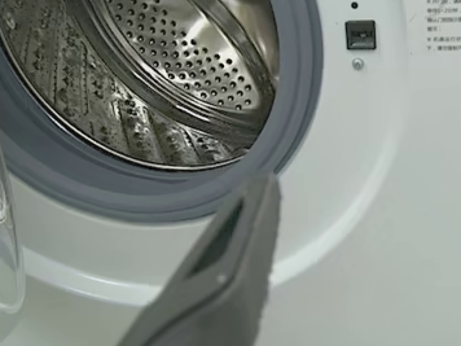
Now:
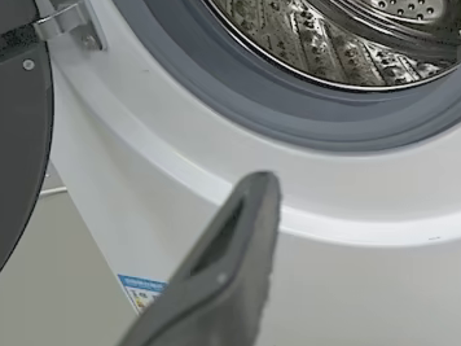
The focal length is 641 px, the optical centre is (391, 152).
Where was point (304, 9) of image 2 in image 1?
[128, 98]
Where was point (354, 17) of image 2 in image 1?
[176, 106]
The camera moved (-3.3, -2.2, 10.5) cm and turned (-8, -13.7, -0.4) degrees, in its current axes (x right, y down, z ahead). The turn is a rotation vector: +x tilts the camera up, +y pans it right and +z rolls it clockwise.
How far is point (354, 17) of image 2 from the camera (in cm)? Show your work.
In image 1: (176, 106)
Lens distortion: small
Corrected for the turn = (176, 106) rotated by (8, 13.7, 0.4) degrees = (335, 18)
Disparity in x = 335 - 354 = -19 px
Pixels from centre = 335 - 391 = -56 px
Depth = (focal length · move right - pixels from centre · move ahead) / disparity = (641 · (-3.3) - (-56) · 10.5) / (-19) = (-2115.3 - (-588)) / (-19) = -1527.3 / (-19) = 80.4 cm
